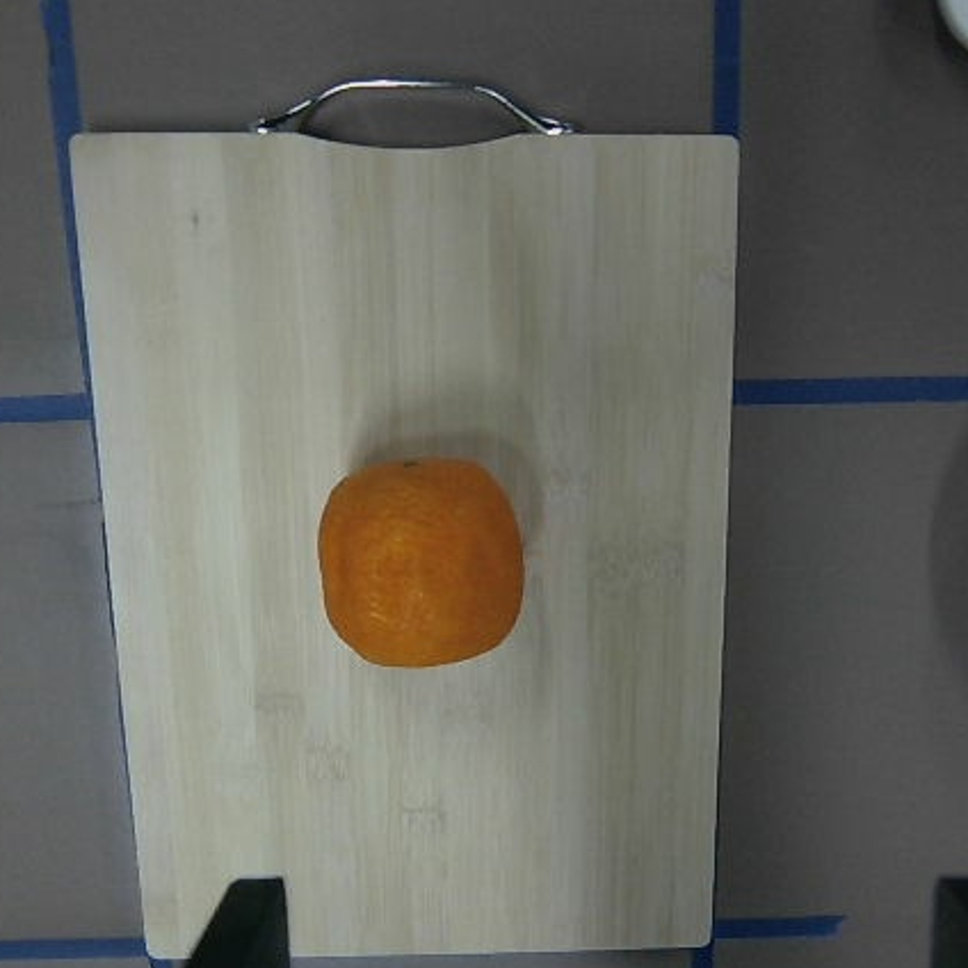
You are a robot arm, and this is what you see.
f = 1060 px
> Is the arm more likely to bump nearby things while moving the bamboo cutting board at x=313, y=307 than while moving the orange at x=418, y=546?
Yes
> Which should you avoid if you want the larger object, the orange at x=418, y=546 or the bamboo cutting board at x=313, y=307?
The orange
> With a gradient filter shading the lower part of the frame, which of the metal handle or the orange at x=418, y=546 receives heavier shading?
The orange
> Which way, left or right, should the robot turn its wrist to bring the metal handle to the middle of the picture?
Left
